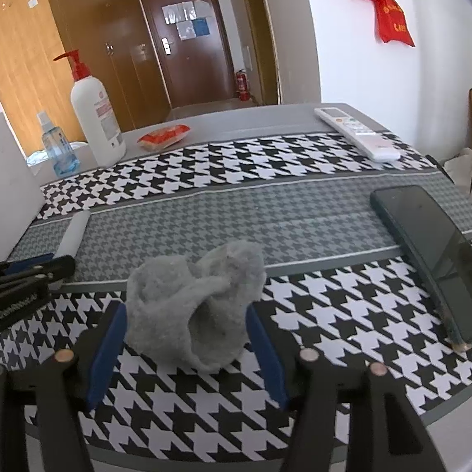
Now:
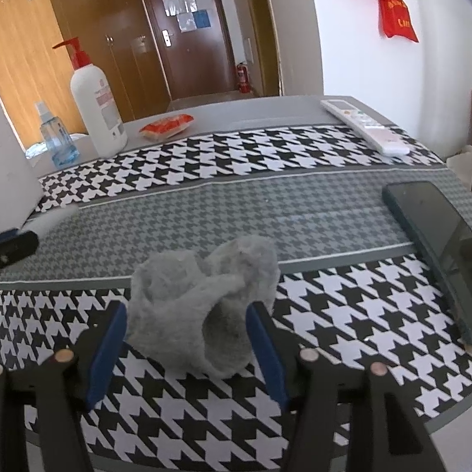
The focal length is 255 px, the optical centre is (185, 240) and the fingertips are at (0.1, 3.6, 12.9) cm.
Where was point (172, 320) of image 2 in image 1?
[163, 318]
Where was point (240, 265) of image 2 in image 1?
[228, 268]
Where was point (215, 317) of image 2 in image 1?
[204, 316]
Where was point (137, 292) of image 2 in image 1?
[132, 294]
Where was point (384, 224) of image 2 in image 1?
[371, 228]
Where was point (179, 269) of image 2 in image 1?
[171, 272]
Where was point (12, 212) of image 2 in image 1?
[15, 218]
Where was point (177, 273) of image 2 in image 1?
[170, 276]
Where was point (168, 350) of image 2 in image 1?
[159, 346]
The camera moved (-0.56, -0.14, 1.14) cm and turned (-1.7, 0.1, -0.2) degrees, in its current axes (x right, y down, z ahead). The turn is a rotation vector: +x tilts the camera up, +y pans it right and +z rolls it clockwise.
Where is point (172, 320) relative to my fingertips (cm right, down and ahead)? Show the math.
Match in image 1: (163, 318)
Lens distortion: small
Corrected for the turn = (163, 318) rotated by (1.7, -0.1, 0.2) degrees = (162, 310)
Disparity in x = 162 - 172 = -10 px
Pixels from centre = 162 - 185 = -23 px
Depth = (focal length * move right - pixels from centre * move ahead) / disparity = (255 * (-0.56) - (-23) * 1.14) / (-10) = (-142.8 - (-26.22)) / (-10) = -116.58 / (-10) = 11.7 cm
Right of the camera = (x - centre x) * depth / focal length = (172 - 185) * 11.7 / 255 = -0.6 cm
Down from the camera = (y - centre y) * depth / focal length = (320 - 240) * 11.7 / 255 = 3.7 cm
Offset = (right, down, depth) - fingertips = (-0.6, 3.7, 11.7) - (0.1, 3.6, 12.9) = (-0.7, 0.1, -1.2) cm
If I closed now, would that point be between the fingertips? yes
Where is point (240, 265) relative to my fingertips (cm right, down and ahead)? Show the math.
Match in image 1: (228, 268)
Lens distortion: small
Corrected for the turn = (228, 268) rotated by (1.7, -0.1, 0.2) degrees = (227, 261)
Disparity in x = 227 - 240 = -13 px
Pixels from centre = 227 - 185 = 42 px
Depth = (focal length * move right - pixels from centre * move ahead) / disparity = (255 * (-0.56) - 42 * 1.14) / (-13) = (-142.8 - 47.88) / (-13) = -190.68 / (-13) = 14.7 cm
Right of the camera = (x - centre x) * depth / focal length = (240 - 185) * 14.7 / 255 = 3.2 cm
Down from the camera = (y - centre y) * depth / focal length = (265 - 240) * 14.7 / 255 = 1.4 cm
Offset = (right, down, depth) - fingertips = (3.2, 1.4, 14.7) - (0.1, 3.6, 12.9) = (3.1, -2.2, 1.8) cm
If I closed now, would that point be between the fingertips? no
